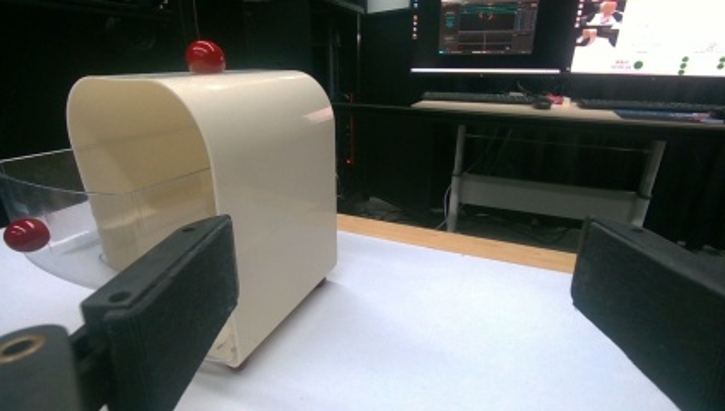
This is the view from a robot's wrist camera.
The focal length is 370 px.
Question: distance camera the spot at pixel 563,345
Give it in inches. Number only.
Answer: 12.4

Question: distance camera the spot at pixel 696,194
Give it in inches. Number only.
Answer: 72.4

Question: Of the spot at pixel 236,185 and the spot at pixel 166,153, which sits deeper in the scene?
Answer: spot at pixel 166,153

Question: Could you estimate how far the spot at pixel 370,122 is from the camera in inches? Number only.
Answer: 85.3

Question: depth of the spot at pixel 337,317
Give it in inches. Number only.
Answer: 13.6

Question: Depth to the spot at pixel 214,256, please. Give it in inches. Number only.
Answer: 3.1

